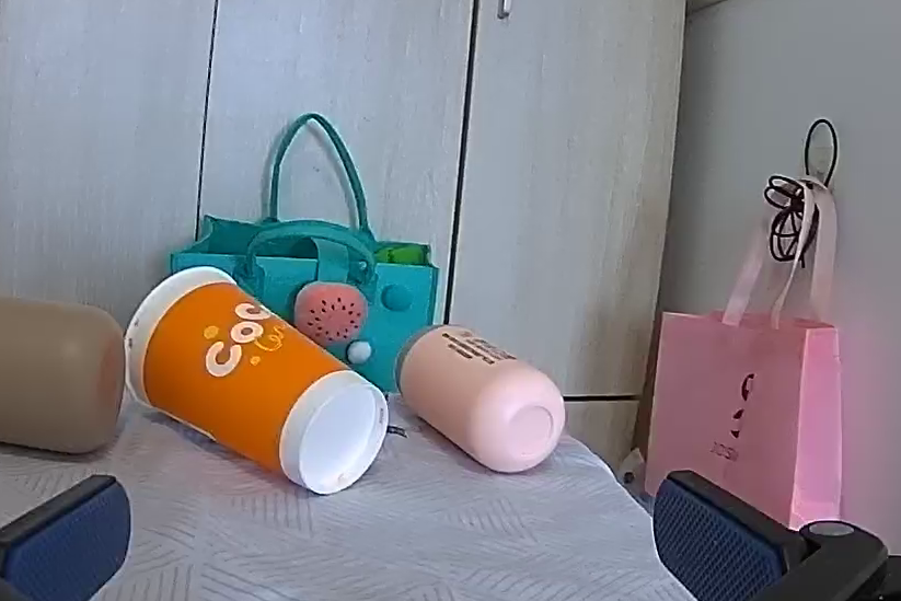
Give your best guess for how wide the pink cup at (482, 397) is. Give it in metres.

Approximately 0.060 m

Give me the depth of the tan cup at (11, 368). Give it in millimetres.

Approximately 367 mm

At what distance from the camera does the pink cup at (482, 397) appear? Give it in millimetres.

Approximately 431 mm

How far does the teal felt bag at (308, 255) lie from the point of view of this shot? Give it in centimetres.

Approximately 94.0 cm

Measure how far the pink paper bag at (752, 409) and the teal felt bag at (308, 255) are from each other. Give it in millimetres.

Approximately 553 mm

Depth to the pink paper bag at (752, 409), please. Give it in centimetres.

Approximately 88.5 cm

